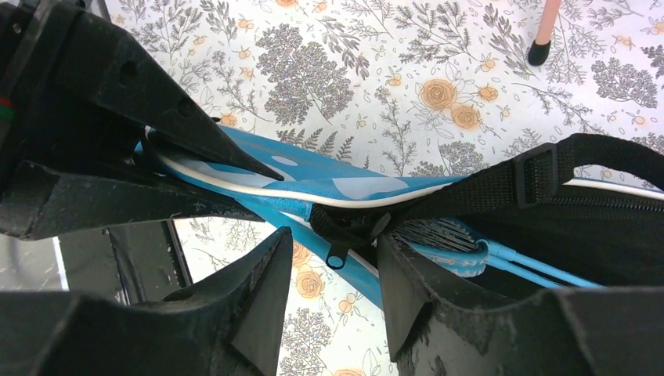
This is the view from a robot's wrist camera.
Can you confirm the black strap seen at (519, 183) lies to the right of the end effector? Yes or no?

Yes

